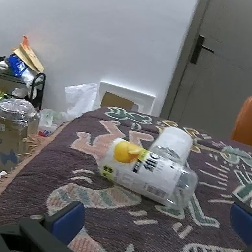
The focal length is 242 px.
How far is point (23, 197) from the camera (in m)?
0.25
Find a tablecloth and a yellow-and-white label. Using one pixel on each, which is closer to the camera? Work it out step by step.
Tablecloth: pixel (103, 221), depth: about 26.9 cm
Yellow-and-white label: pixel (148, 173), depth: about 31.1 cm
Compare the depths: 26.9 < 31.1
Closer to the camera: tablecloth
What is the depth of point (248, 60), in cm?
173.2
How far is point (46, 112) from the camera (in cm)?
169.9
